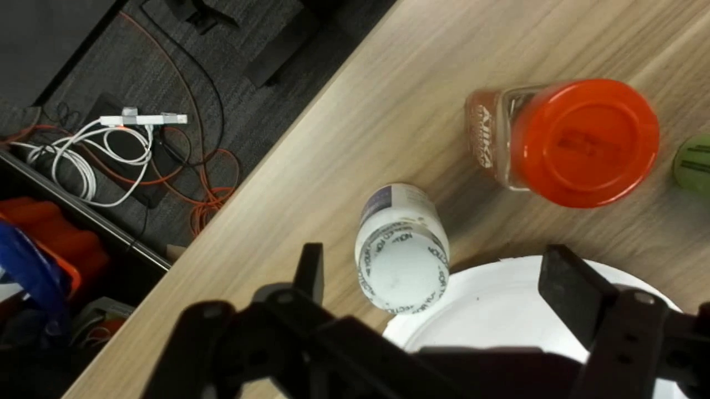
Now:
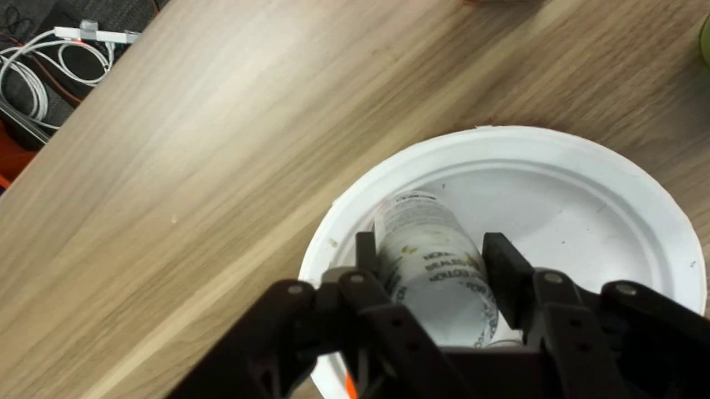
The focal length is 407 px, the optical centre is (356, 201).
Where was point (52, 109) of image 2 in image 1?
[100, 189]
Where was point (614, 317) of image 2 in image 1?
on the gripper
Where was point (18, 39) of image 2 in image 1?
[68, 130]
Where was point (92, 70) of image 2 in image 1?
[134, 150]
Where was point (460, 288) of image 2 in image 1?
out of view
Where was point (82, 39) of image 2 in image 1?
[124, 124]
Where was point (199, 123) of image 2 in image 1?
[273, 265]
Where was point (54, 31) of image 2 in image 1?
[100, 120]
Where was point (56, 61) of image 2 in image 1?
[102, 146]
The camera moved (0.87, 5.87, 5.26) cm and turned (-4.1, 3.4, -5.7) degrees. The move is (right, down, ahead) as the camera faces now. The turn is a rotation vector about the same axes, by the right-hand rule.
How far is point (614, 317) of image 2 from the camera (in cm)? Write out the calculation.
In image 1: it moves with the camera, so can't triangulate
Depth by eye ≈ 11.4 cm
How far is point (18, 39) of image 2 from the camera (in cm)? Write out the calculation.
In image 1: (68, 130)
Lens distortion: small
With the camera's turn undone = (68, 130) rotated by (4.1, -3.4, 5.7) degrees = (35, 64)
Parallax in y = 64 - 39 = 25 px
Pixels from centre = 64 - 201 = -137 px
Depth = (focal length * move down - pixels from centre * move ahead) / parallax = (407 * 5.87 - (-137) * 5.26) / 25 = (2389.09 - (-720.62)) / 25 = 3109.71 / 25 = 124.4 cm
